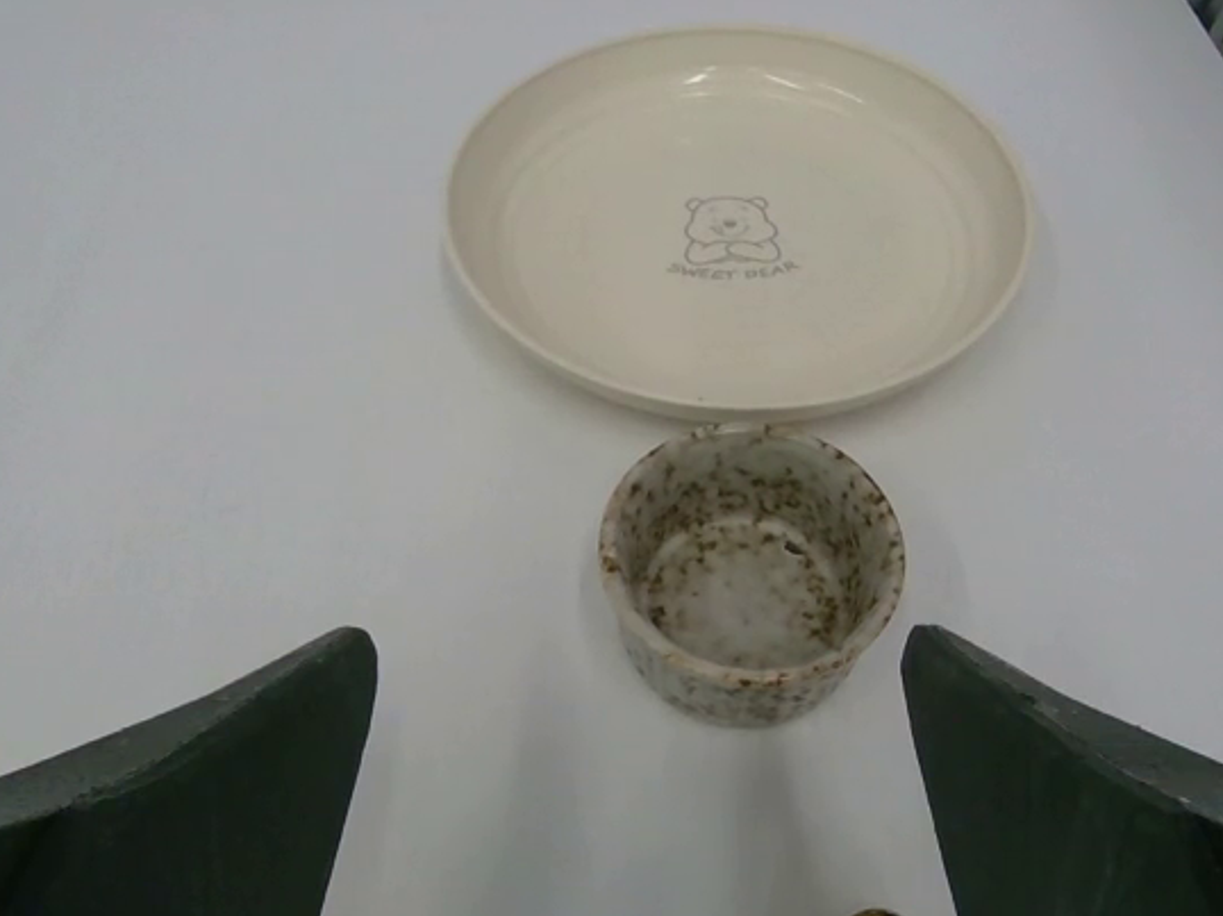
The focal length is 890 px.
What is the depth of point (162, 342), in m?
0.298
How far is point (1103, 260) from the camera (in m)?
0.320
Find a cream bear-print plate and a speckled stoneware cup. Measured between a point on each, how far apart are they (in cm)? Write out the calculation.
Cream bear-print plate: at (714, 221), depth ≈ 32.7 cm
Speckled stoneware cup: at (749, 539), depth ≈ 24.9 cm
Difference across the image ≈ 11.6 cm
Depth difference = 32.7 - 24.9 = 7.8 cm
Total distance = √(difference across the image² + depth difference²) = √(11.6² + 7.8²) = 14.0 cm
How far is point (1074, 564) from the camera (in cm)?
25.3
